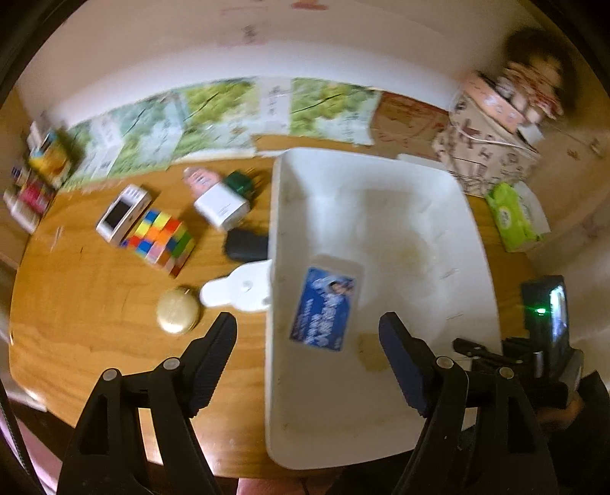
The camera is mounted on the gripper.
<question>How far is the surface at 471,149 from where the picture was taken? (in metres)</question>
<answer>0.308 m.</answer>
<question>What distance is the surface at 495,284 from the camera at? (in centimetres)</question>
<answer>30.8 cm.</answer>
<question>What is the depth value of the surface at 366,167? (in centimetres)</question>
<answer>27.3 cm.</answer>
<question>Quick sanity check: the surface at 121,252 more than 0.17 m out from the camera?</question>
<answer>Yes.</answer>
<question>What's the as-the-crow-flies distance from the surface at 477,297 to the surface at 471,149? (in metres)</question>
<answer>0.267 m.</answer>
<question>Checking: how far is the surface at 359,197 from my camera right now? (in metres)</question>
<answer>0.325 m.</answer>
